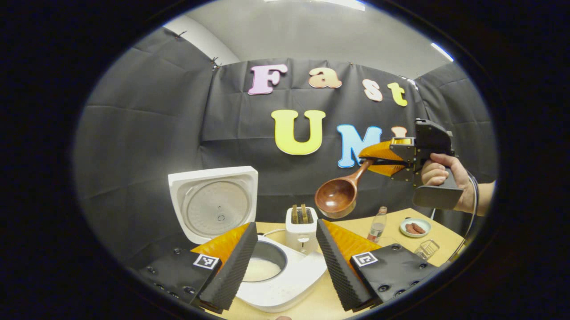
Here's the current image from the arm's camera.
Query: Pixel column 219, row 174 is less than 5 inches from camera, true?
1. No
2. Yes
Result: 1
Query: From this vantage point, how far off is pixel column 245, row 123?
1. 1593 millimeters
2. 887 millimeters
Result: 2
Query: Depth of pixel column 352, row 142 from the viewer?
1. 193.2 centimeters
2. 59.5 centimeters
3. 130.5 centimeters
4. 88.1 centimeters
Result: 4
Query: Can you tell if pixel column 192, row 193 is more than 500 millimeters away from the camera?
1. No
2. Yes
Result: 1
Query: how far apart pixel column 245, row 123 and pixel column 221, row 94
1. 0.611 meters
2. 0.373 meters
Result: 2
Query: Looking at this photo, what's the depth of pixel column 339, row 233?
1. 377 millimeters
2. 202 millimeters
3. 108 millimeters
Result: 3
